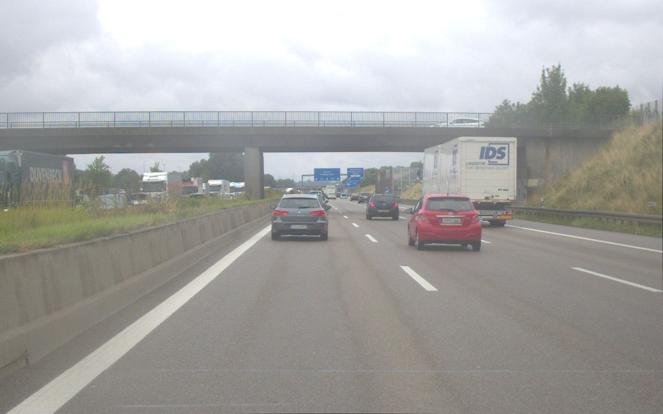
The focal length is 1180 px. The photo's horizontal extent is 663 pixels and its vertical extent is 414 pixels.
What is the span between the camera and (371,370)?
1029 centimetres

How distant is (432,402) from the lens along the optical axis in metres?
8.84

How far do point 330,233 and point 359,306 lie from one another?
57.8 ft

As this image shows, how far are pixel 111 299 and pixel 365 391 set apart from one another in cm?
546

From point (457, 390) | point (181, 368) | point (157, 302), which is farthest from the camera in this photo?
point (157, 302)

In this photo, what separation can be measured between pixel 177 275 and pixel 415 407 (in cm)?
1161

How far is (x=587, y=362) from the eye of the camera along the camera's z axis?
10.9 m

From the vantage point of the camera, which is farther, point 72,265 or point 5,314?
point 72,265

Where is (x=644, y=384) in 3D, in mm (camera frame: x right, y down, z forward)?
(2575, 1479, 9672)

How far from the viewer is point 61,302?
11478 millimetres

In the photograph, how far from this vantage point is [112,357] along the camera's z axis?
36.3 feet

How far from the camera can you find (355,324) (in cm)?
1424

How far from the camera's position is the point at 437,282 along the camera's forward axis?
67.2 ft

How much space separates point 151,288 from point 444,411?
9.19 metres

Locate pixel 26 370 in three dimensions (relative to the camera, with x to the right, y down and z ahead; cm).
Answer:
(-250, 137, 976)

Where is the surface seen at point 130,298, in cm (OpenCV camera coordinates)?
(-252, 121, 1497)

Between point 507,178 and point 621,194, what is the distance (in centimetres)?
1803

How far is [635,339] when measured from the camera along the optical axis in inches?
498

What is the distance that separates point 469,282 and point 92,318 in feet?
30.7

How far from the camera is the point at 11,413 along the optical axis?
8.31m

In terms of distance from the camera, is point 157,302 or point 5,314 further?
point 157,302

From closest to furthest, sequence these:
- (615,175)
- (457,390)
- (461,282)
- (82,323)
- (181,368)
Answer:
(457,390) < (181,368) < (82,323) < (461,282) < (615,175)

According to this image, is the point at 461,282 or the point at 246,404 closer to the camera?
the point at 246,404
